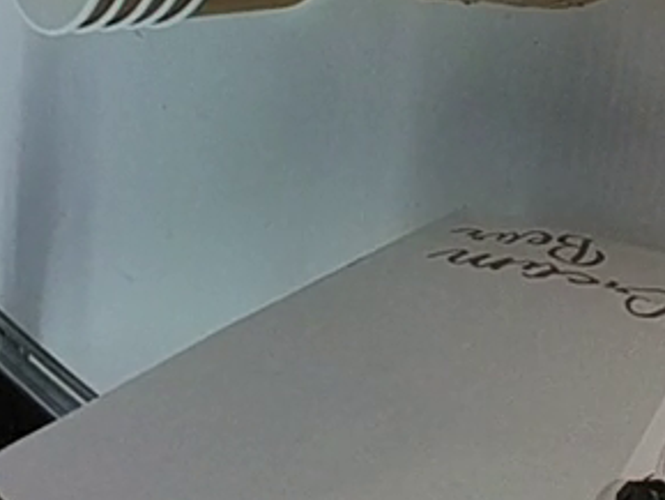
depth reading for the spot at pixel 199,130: 45.0 centimetres
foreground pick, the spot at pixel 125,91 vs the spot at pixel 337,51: the spot at pixel 337,51
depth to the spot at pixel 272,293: 43.5 centimetres
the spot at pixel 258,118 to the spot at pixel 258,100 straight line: 1.0 centimetres
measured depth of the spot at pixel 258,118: 41.7 centimetres
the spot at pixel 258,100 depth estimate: 41.4 centimetres
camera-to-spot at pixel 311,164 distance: 39.8 centimetres
